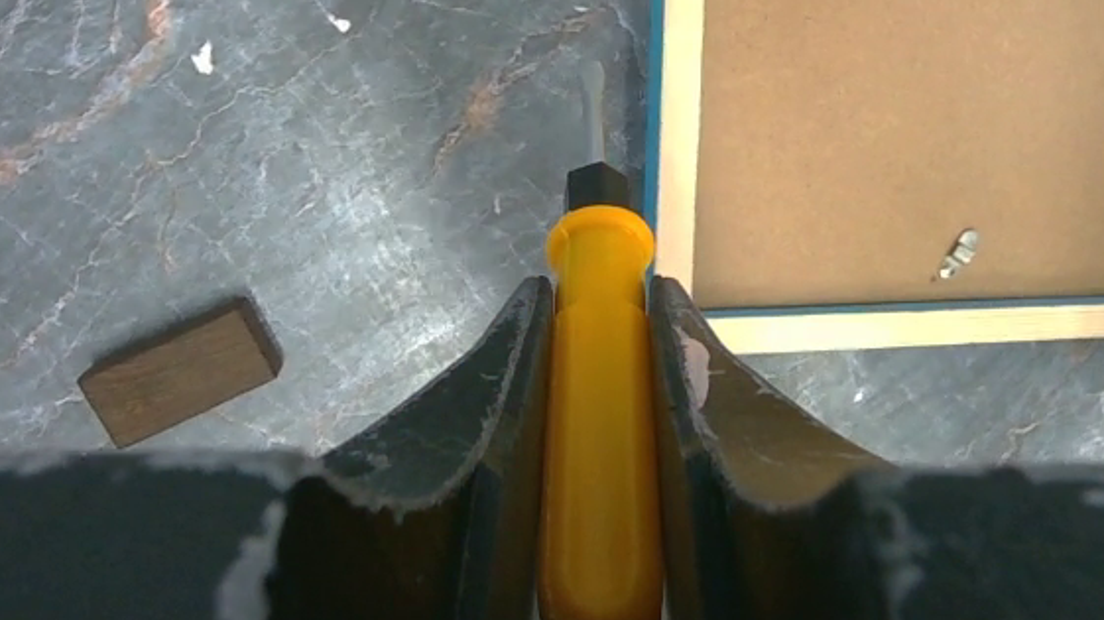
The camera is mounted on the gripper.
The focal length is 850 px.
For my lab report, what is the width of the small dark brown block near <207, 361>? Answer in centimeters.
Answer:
3.1 centimeters
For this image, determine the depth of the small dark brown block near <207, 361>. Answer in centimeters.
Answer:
29.7 centimeters
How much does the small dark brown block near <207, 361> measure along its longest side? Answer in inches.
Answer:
2.5 inches
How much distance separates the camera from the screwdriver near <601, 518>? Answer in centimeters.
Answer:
10.1 centimeters
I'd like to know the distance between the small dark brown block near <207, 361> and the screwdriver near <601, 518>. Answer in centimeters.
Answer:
24.2 centimeters
